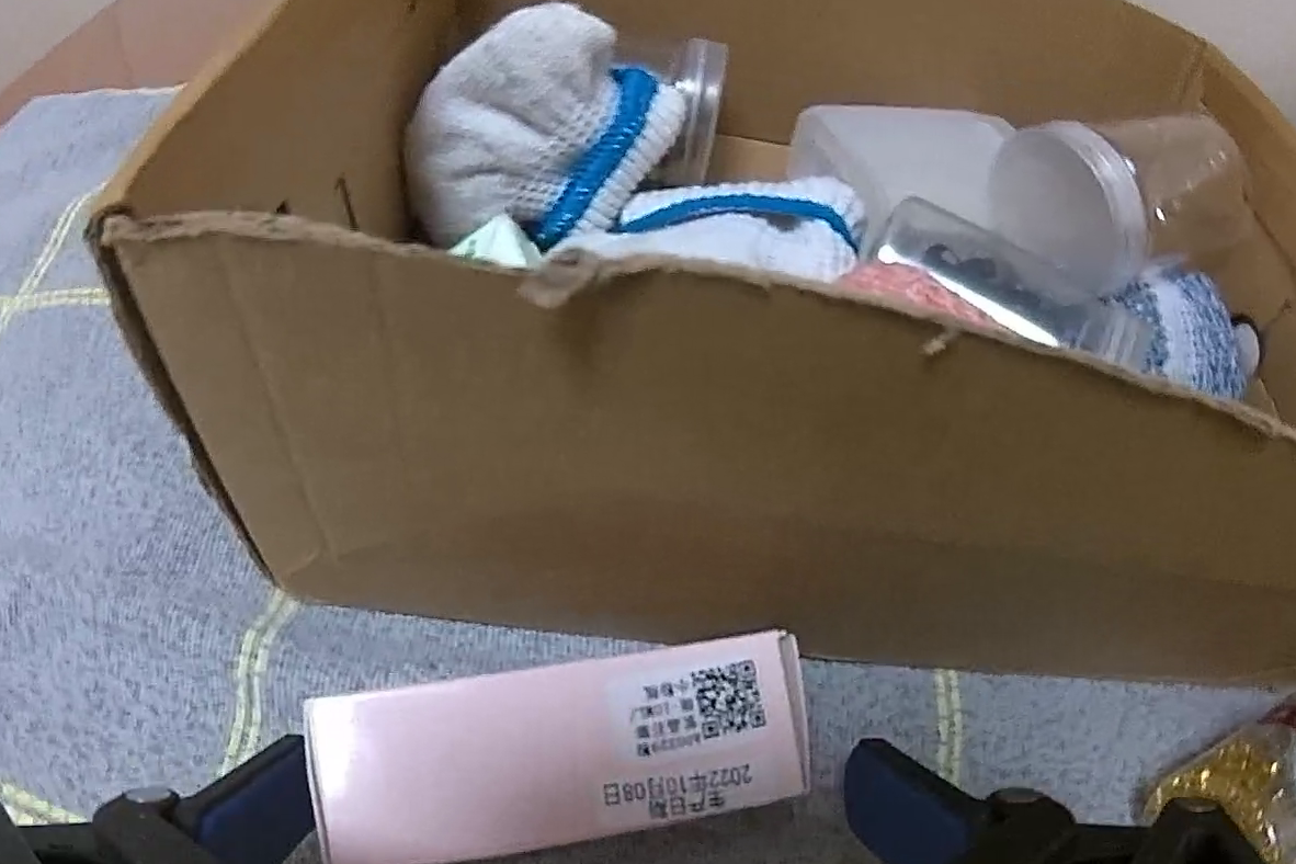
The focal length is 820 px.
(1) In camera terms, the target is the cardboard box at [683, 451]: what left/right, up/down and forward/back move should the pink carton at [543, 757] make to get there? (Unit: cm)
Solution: right: 2 cm, then up: 4 cm, then back: 1 cm
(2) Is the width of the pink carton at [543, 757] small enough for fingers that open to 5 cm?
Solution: yes
